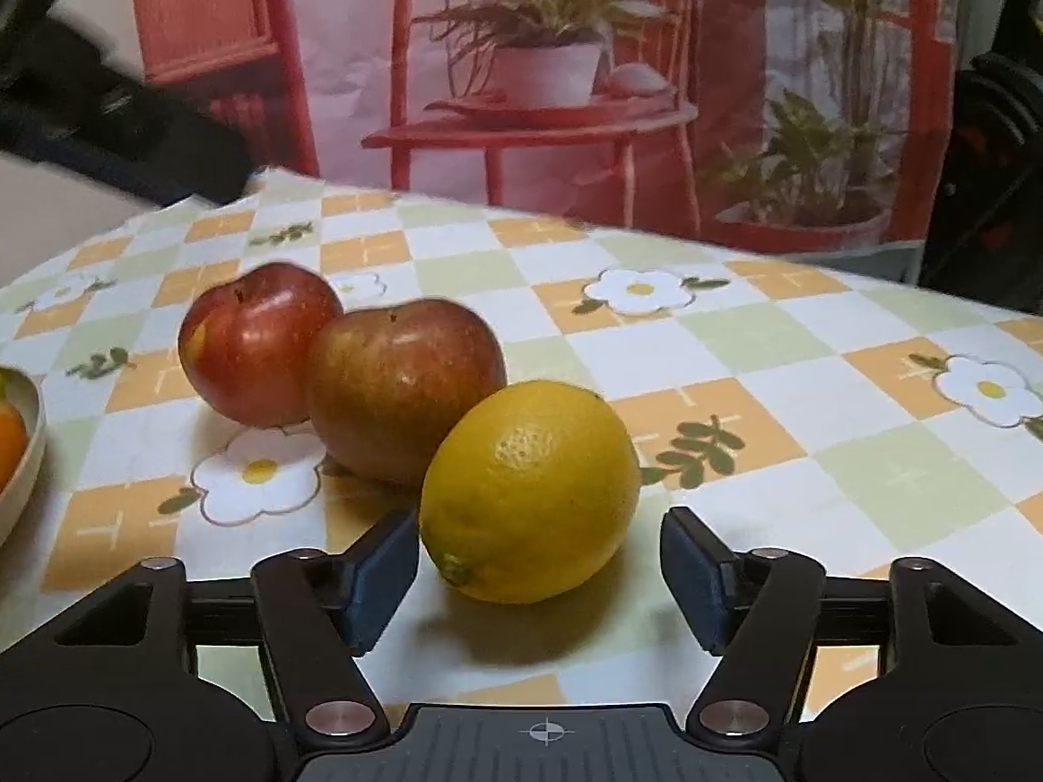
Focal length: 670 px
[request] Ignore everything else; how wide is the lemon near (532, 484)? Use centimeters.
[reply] Something like 5.1cm.
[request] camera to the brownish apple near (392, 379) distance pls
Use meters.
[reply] Depth: 0.189m.
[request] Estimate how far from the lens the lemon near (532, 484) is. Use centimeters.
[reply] The depth is 15.2cm.
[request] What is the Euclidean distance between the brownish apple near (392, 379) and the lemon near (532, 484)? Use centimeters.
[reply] Around 5.9cm.
